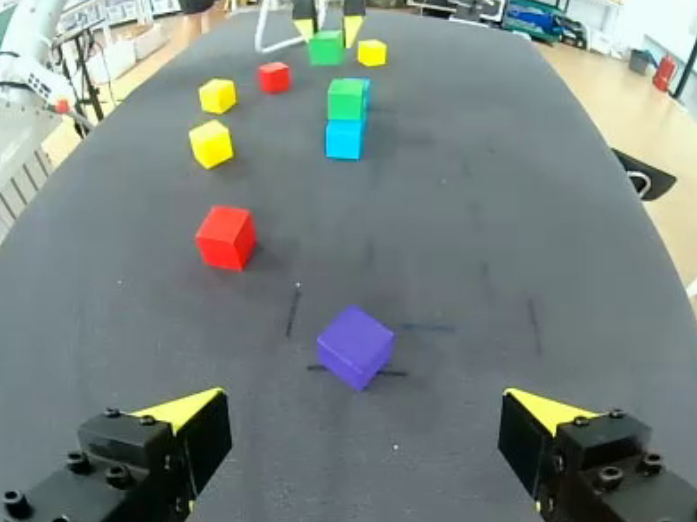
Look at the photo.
### Tell me the distance from the camera to point <665, 202>.
[A] 1483 mm [B] 2228 mm [C] 987 mm
[A]

### Pick the farther one: point <453, 191> or point <360, 439>.
[A] point <453, 191> [B] point <360, 439>
[A]

### how far away is point <161, 401> from the camera in this shot
[A] 195 mm [B] 124 mm [C] 79 mm [D] 50 mm
[A]

### What is the distance between the camera and point <362, 358>?
[A] 92 mm [B] 46 mm [C] 369 mm [D] 184 mm
[D]

### Check if point <237, 155> is closer to camera than point <90, 102>.
[A] No [B] Yes
[B]

